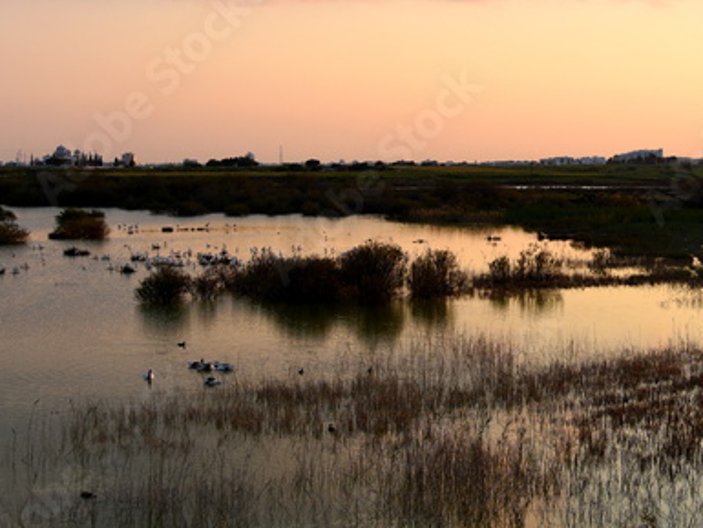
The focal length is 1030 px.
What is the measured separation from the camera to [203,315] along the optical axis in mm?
25539

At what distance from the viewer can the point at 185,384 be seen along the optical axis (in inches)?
692

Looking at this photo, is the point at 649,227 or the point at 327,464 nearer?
the point at 327,464

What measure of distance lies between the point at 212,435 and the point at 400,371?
4575mm

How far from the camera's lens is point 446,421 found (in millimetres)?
14393

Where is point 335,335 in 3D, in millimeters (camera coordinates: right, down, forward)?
(-269, 1499, 22602)

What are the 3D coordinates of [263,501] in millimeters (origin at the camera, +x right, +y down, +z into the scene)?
(-854, 2471, 11407)

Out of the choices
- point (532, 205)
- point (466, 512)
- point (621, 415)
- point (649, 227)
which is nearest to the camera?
point (466, 512)

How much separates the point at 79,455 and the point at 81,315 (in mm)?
12616

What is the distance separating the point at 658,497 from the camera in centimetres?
1061

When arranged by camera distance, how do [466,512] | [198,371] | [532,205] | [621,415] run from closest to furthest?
[466,512] → [621,415] → [198,371] → [532,205]

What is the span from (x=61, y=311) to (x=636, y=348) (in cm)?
1405

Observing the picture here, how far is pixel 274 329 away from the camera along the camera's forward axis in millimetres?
23482

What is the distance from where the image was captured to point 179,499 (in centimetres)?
1154

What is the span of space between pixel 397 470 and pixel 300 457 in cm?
140

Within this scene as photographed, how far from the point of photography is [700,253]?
119 ft

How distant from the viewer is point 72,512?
1149cm

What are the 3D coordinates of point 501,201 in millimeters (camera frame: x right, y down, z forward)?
(10054, -4121, 68227)

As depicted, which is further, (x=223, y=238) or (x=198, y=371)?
(x=223, y=238)

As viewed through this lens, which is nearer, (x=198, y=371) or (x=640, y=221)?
(x=198, y=371)

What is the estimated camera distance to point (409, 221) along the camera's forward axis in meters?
59.2

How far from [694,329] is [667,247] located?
1837cm

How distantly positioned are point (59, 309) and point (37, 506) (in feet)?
50.5
